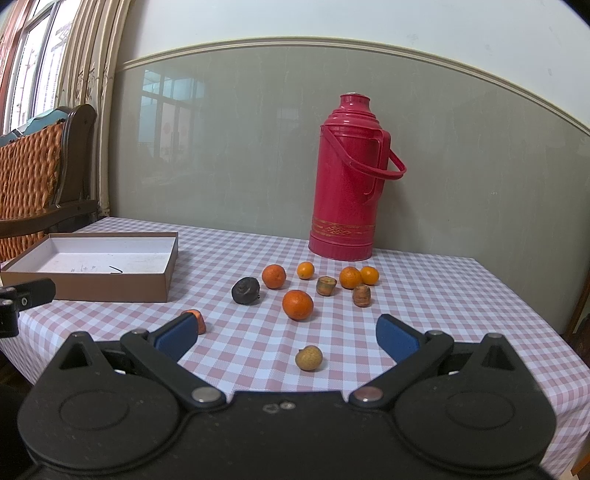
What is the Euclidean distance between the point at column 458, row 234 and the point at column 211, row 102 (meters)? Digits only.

0.795

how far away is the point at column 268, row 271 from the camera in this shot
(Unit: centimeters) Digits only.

43.5

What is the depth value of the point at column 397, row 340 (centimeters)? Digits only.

10.8

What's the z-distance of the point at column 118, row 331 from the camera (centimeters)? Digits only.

28.5

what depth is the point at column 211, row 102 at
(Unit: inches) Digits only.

26.9

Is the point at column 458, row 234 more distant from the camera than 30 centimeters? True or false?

True

